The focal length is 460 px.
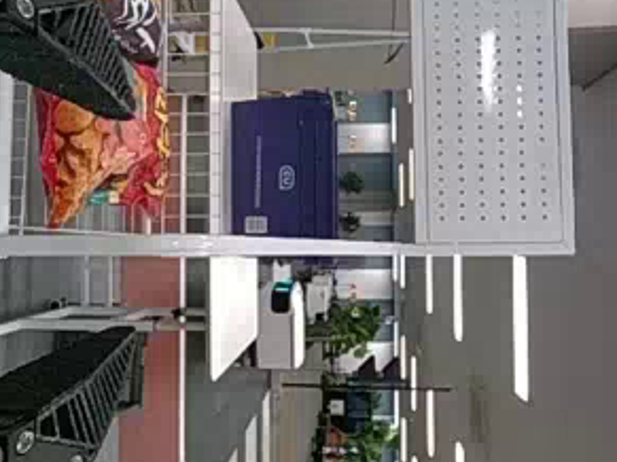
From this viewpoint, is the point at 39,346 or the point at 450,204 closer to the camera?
the point at 450,204

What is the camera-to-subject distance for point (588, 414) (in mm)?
2933

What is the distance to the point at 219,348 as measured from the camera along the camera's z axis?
1.344 metres

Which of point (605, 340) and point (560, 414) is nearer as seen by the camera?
point (605, 340)

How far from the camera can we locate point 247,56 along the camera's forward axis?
5.454ft

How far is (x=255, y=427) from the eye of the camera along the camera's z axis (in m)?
4.573

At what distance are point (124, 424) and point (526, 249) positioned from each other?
7.668ft

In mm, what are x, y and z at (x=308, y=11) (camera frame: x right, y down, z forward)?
(0, -1110, 2293)

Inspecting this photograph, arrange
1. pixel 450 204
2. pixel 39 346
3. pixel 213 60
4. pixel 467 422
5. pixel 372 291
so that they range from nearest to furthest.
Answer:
pixel 450 204
pixel 213 60
pixel 39 346
pixel 467 422
pixel 372 291

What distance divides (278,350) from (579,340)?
2.071 meters

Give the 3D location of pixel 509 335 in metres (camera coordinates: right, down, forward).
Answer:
(1.924, 1.002, 4.392)

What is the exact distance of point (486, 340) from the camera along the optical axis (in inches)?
203.38

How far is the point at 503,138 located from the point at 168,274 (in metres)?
2.035

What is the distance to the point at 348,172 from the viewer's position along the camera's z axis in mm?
9431

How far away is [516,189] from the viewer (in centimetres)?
56.3

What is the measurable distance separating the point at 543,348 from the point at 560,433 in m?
0.606

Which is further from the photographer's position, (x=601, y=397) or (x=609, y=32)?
(x=601, y=397)

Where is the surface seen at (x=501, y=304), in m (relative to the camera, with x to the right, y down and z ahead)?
(1.961, 0.742, 4.671)

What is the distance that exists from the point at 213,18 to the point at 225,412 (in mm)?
3029

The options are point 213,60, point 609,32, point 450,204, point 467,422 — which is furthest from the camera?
point 467,422

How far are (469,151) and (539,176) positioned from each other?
91 millimetres

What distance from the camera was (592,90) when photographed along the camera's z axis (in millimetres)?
2799

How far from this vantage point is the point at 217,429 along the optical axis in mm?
3266
